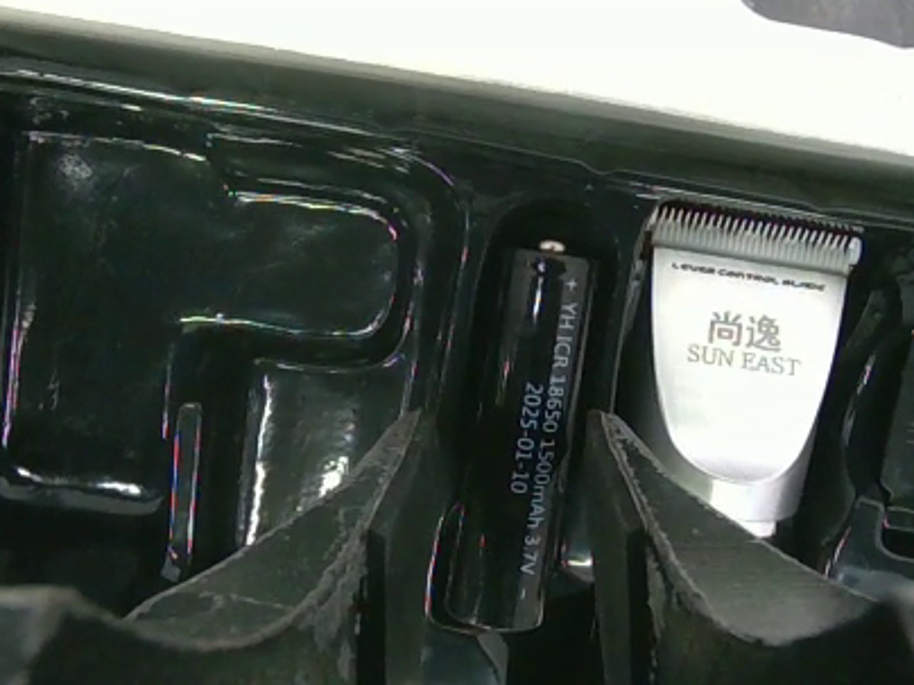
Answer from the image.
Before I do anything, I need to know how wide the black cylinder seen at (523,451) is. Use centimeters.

Maybe 1.6 centimeters.

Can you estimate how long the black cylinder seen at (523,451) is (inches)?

It's about 2.7 inches long.

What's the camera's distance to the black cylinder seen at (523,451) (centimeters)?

Estimated at 15.3 centimeters.

